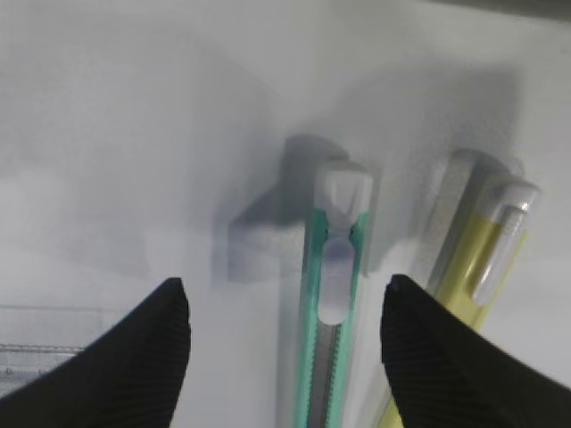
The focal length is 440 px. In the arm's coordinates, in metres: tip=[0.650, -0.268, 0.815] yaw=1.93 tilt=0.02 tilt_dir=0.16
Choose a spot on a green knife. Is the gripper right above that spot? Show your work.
Green knife: pixel (331, 302)
Where the gripper would land: (282, 257)
Error right in the image ≈ 0.014 m
Error up in the image ≈ -0.006 m
Image right, in the arm's axes = (cos(yaw), sin(yaw)) = (cos(1.93), sin(1.93)) = (-0.352, 0.936)
Image up, in the arm's axes = (-sin(yaw), cos(yaw)) = (-0.936, -0.352)
Move = error right × image right + error up × image up = 0.014 × (-0.352, 0.936) + (-0.006) × (-0.936, -0.352) = (0.001, 0.015) m
Goal = tip + move = (0.650, -0.268) + (0.001, 0.015) = (0.651, -0.253) m
Length of the move = √(0.001² + 0.015²) = 0.015 m
Lined up (within 0.02 m)? 0.015 < 0.02, so yes
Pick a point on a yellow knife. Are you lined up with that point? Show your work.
Yellow knife: pixel (487, 267)
Where the gripper would land: (282, 257)
Error right in the image ≈ 0.058 m
Error up in the image ≈ 0.004 m
Image right, in the arm's axes = (cos(yaw), sin(yaw)) = (cos(1.93), sin(1.93)) = (-0.352, 0.936)
Image up, in the arm's axes = (-sin(yaw), cos(yaw)) = (-0.936, -0.352)
Move = error right × image right + error up × image up = 0.058 × (-0.352, 0.936) + 0.004 × (-0.936, -0.352) = (-0.024, 0.053) m
Goal = tip + move = (0.650, -0.268) + (-0.024, 0.053) = (0.626, -0.215) m
Length of the move = √((-0.024)² + 0.053²) = 0.058 m
Lined up (within 0.02 m)? 0.058 ≥ 0.02, so no
